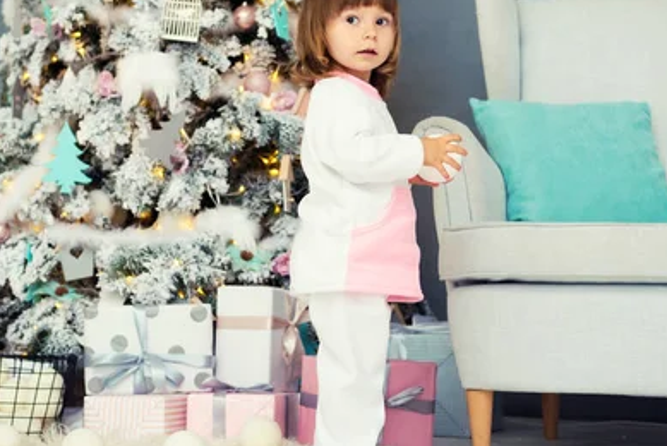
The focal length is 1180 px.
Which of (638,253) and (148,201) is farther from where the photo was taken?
(148,201)

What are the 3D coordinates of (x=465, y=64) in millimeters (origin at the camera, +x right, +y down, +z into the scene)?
(370, -444, 3289)

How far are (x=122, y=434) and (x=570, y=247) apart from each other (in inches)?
36.7

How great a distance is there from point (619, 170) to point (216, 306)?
914 millimetres

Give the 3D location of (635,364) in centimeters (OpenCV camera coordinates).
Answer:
(51, 24, 200)

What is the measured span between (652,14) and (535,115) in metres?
0.45

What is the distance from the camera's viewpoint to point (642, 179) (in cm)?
242

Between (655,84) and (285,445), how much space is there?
46.4 inches

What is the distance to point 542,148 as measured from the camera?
2420 mm

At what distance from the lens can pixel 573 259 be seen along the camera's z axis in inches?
78.6

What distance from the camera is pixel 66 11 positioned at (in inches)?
108

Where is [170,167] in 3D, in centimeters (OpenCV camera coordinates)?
(-37, -13, 273)

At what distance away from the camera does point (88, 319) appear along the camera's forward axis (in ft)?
7.81

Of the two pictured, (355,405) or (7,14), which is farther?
(7,14)

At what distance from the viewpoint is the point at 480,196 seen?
2238 millimetres

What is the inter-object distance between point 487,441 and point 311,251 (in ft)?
1.75

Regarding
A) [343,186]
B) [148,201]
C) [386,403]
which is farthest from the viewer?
[148,201]

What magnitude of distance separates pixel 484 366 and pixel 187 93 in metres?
0.99

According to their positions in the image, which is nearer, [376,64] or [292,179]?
[376,64]

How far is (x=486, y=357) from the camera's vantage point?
2.07 meters

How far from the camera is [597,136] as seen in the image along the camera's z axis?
8.04 feet

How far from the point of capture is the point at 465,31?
3.29 metres

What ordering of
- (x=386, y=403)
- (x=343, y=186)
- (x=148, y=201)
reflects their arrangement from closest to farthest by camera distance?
(x=343, y=186) → (x=386, y=403) → (x=148, y=201)
